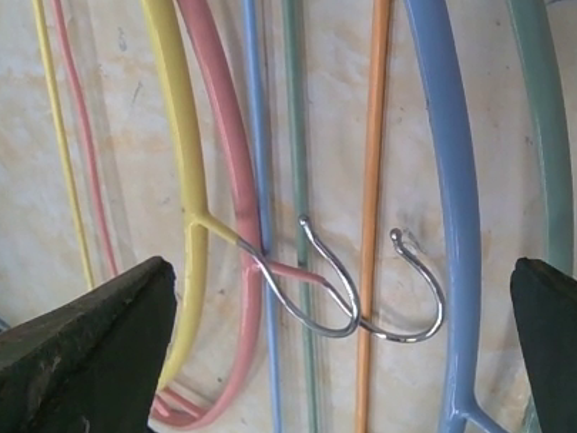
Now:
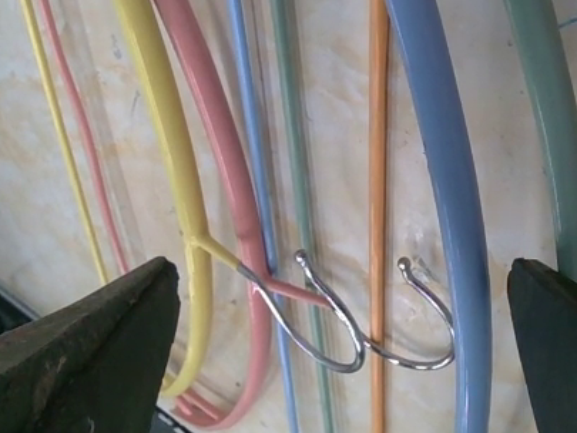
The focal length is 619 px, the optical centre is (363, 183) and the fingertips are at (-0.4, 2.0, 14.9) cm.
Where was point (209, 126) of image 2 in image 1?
[217, 106]
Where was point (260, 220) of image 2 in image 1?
[258, 199]
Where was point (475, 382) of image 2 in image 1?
[463, 340]
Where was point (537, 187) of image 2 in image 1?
[520, 154]
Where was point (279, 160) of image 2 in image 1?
[278, 143]
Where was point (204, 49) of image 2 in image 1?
[216, 34]
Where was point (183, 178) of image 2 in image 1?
[189, 156]
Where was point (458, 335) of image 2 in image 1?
[449, 300]
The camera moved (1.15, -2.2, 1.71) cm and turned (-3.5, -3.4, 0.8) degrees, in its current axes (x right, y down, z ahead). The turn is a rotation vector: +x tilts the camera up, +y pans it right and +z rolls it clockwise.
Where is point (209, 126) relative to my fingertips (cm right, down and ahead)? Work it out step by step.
Same point in image 1: (217, 106)
Lens distortion: small
Corrected for the turn = (217, 106) rotated by (3.5, 3.4, -0.8) degrees = (253, 70)
Disparity in y = 70 - 126 = -56 px
Pixels from centre = 70 - 183 = -113 px
Depth = (focal length × move down - pixels from centre × move ahead) / disparity = (619 × (-2.2) - (-113) × 1.71) / (-56) = (-1361.8 - (-193.23)) / (-56) = -1168.57 / (-56) = 20.9 cm
Right of the camera = (x - centre x) × depth / focal length = (209 - 363) × 20.9 / 619 = -5.2 cm
Down from the camera = (y - centre y) × depth / focal length = (126 - 183) × 20.9 / 619 = -1.9 cm
Offset = (right, down, depth) - fingertips = (-5.2, -1.9, 20.9) - (-0.4, 2.0, 14.9) = (-4.8, -3.9, 6.0) cm
Between the fingers? no
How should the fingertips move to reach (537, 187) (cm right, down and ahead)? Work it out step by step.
Same point in image 1: (520, 154)
Lens distortion: small
Corrected for the turn = (520, 154) rotated by (3.5, 3.4, -0.8) degrees = (560, 113)
Disparity in y = 113 - 187 = -74 px
Pixels from centre = 113 - 183 = -70 px
Depth = (focal length × move down - pixels from centre × move ahead) / disparity = (619 × (-2.2) - (-70) × 1.71) / (-74) = (-1361.8 - (-119.7)) / (-74) = -1242.1 / (-74) = 16.8 cm
Right of the camera = (x - centre x) × depth / focal length = (537 - 363) × 16.8 / 619 = 4.7 cm
Down from the camera = (y - centre y) × depth / focal length = (187 - 183) × 16.8 / 619 = 0.1 cm
Offset = (right, down, depth) - fingertips = (4.7, 0.1, 16.8) - (-0.4, 2.0, 14.9) = (5.1, -1.9, 1.9) cm
Between the fingers? no
